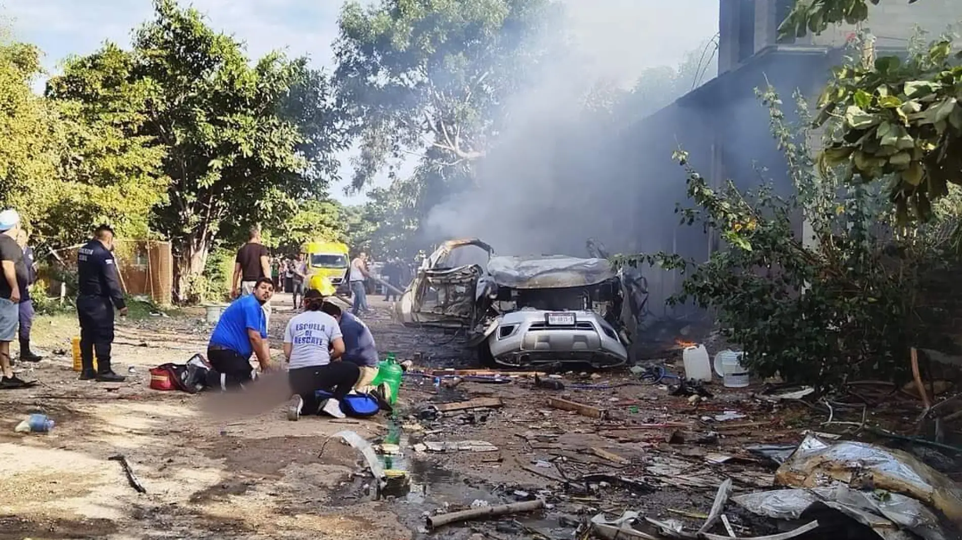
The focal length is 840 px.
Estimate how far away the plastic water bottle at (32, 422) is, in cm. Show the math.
Edge pixels: (15, 426), (54, 425)
Physical size ≈ 27.8 cm
Size in pixels = √((54 − 15)² + (426 − 425)²) = 39 px
Depth = focal length × physical size / size in pixels = 840 × 27.8 / 39 = 598.8 cm
